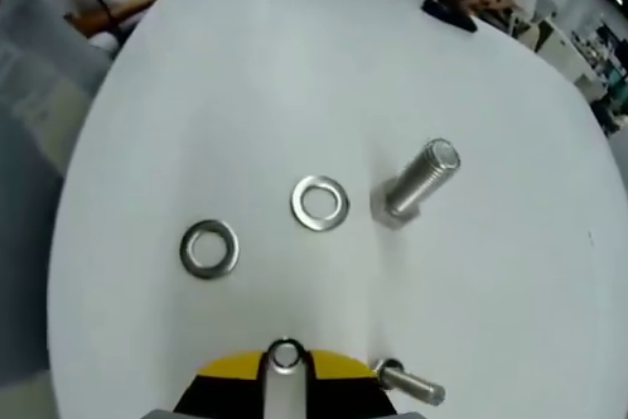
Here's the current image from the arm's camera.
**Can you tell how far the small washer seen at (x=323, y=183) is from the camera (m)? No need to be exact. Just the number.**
0.16

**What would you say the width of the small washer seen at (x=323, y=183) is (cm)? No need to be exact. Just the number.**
4

